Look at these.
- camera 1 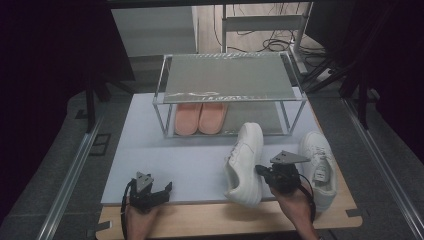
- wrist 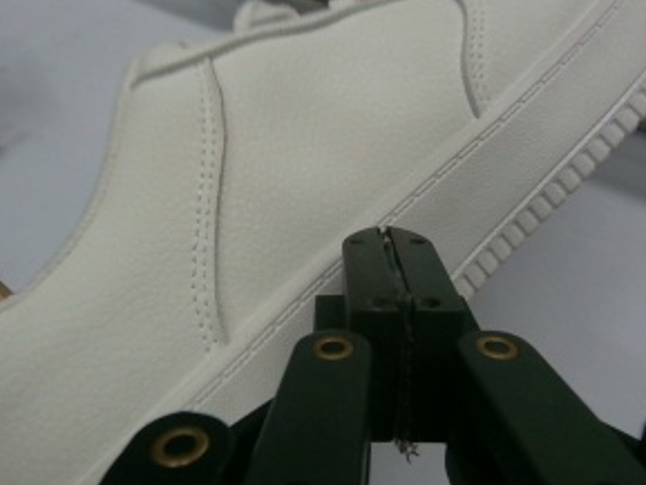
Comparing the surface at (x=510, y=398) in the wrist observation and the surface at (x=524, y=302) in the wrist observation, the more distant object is the surface at (x=524, y=302) in the wrist observation.
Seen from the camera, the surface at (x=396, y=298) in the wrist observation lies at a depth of 0.084 m.
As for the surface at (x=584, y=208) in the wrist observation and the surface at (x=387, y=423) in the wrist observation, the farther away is the surface at (x=584, y=208) in the wrist observation.
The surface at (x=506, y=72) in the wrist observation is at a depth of 0.151 m.
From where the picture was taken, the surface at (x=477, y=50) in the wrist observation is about 0.158 m away.
